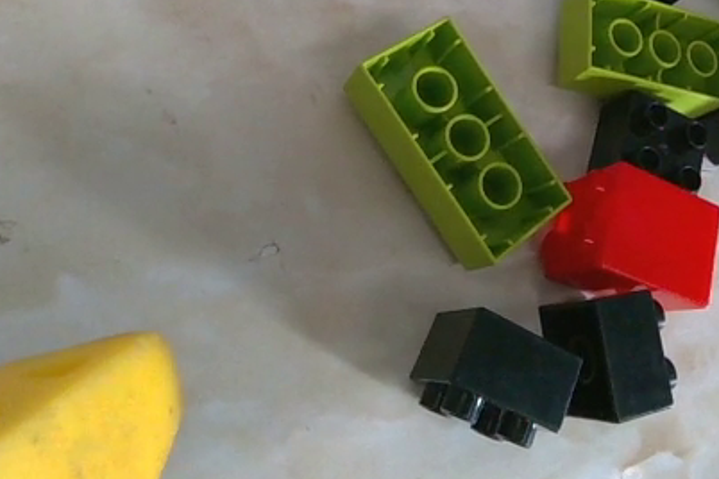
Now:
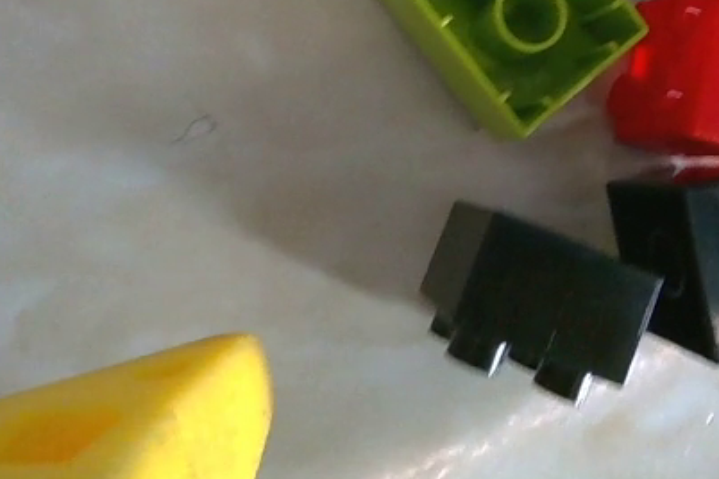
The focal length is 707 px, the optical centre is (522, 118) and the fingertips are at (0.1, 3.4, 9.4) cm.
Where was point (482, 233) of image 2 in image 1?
[471, 318]
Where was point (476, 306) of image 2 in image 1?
[467, 367]
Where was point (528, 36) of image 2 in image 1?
[497, 200]
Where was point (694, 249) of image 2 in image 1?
[602, 343]
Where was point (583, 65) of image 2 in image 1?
[528, 221]
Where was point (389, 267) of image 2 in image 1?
[389, 359]
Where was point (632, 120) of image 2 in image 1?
[557, 262]
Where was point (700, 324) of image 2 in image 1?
[605, 398]
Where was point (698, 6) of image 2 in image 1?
[603, 186]
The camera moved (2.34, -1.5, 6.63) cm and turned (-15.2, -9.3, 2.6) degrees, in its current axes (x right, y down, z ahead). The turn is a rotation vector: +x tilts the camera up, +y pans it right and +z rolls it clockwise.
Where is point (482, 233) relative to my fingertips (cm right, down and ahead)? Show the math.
In image 1: (471, 318)
Lens distortion: small
Corrected for the turn = (471, 318) rotated by (15.2, 9.3, -2.6) degrees = (591, 125)
Parallax in x = 591 − 482 = 109 px
Pixels from centre = 591 − 522 = 69 px
Depth = (focal length × move right − pixels from centre × move ahead) ÷ parallax = (707 × 2.34 − 69 × 6.63) ÷ 109 = (1654.38 − 457.47) ÷ 109 = 1196.91 ÷ 109 = 11.0 cm
Right of the camera = (x − centre x) × depth ÷ focal length = (482 − 522) × 11.0 ÷ 707 = -0.6 cm
Down from the camera = (y − centre y) × depth ÷ focal length = (233 − 118) × 11.0 ÷ 707 = 1.8 cm
Offset = (right, down, depth) − fingertips = (-0.6, 1.8, 11.0) − (0.1, 3.4, 9.4) = (-0.7, -1.6, 1.6) cm
Between the fingers? no
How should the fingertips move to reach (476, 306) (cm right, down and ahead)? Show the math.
In image 1: (467, 367)
Lens distortion: small
Corrected for the turn = (467, 367) rotated by (15.2, 9.3, -2.6) degrees = (589, 169)
Parallax in y = 169 − 306 = -137 px
Pixels from centre = 169 − 118 = 51 px
Depth = (focal length × move down − pixels from centre × move ahead) ÷ parallax = (707 × (-1.5) − 51 × 6.63) ÷ (-137) = (-1060.5 − 338.13) ÷ (-137) = -1398.63 ÷ (-137) = 10.2 cm
Right of the camera = (x − centre x) × depth ÷ focal length = (476 − 522) × 10.2 ÷ 707 = -0.7 cm
Down from the camera = (y − centre y) × depth ÷ focal length = (306 − 118) × 10.2 ÷ 707 = 2.7 cm
Offset = (right, down, depth) − fingertips = (-0.7, 2.7, 10.2) − (0.1, 3.4, 9.4) = (-0.8, -0.7, 0.8) cm
Between the fingers? maybe
